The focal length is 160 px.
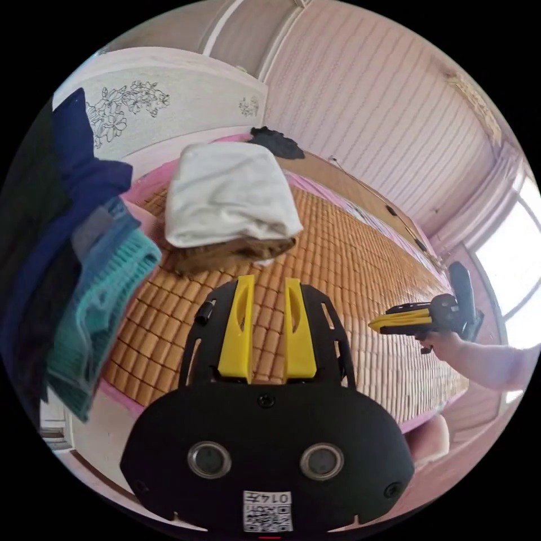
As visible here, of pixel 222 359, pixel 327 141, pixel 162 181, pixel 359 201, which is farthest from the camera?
pixel 327 141

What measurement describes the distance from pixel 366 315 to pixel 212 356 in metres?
0.40

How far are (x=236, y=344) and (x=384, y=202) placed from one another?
1.68m

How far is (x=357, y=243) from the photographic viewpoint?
0.53 metres

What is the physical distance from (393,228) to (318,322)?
113.8 cm

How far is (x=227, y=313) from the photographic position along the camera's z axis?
0.281 ft

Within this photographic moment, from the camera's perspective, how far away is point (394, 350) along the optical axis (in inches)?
12.53

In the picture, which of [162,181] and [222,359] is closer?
[222,359]

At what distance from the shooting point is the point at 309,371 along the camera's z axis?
0.06 meters

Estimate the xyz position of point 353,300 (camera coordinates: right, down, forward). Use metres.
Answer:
(0.203, 0.061, 0.365)

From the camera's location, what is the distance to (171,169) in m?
0.44

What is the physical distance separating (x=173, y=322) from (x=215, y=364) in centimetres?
20.9

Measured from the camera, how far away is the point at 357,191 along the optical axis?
0.98m

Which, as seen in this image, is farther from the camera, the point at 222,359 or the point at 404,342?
the point at 404,342

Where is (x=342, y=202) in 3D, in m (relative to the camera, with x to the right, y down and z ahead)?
(0.367, -0.379, 0.721)

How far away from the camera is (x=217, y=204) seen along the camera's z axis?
24.6 centimetres

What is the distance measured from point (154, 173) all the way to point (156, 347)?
575 mm

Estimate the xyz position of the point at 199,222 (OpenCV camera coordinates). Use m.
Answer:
(-0.122, -0.090, 0.243)

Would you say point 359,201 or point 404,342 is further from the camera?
point 359,201

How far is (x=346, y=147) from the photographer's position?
113.6 centimetres

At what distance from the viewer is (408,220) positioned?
1252mm

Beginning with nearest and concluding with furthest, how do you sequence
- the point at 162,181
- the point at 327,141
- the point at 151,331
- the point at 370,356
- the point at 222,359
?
the point at 222,359
the point at 151,331
the point at 370,356
the point at 162,181
the point at 327,141

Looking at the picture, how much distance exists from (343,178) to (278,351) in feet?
4.40
